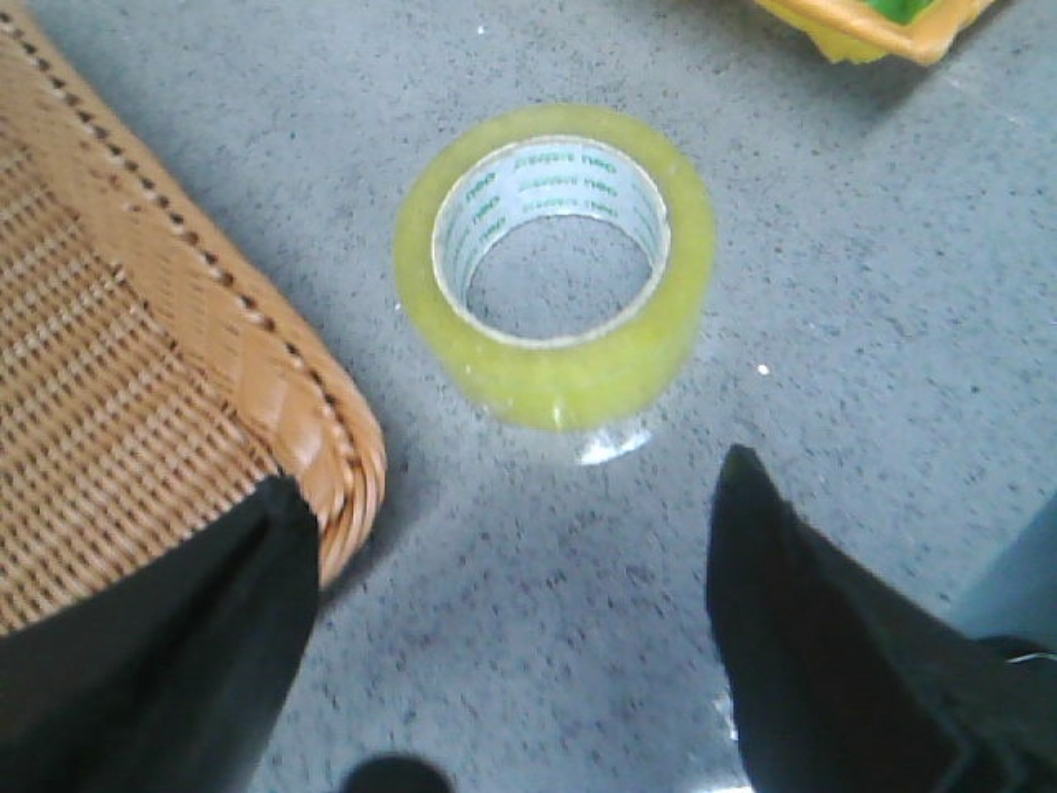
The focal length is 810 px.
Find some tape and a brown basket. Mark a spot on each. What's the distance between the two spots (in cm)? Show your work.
Tape: pixel (545, 161), depth ≈ 30.1 cm
Brown basket: pixel (167, 380), depth ≈ 31.2 cm
Difference in the image plane ≈ 16.6 cm
Depth difference = 31.2 - 30.1 = 1.1 cm
Total distance = sqrt(difference in the image plane^2 + depth difference^2) = sqrt(16.6^2 + 1.1^2) = 16.6 cm
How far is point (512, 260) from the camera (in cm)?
33.1
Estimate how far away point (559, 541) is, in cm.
28.5
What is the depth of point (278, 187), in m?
0.357
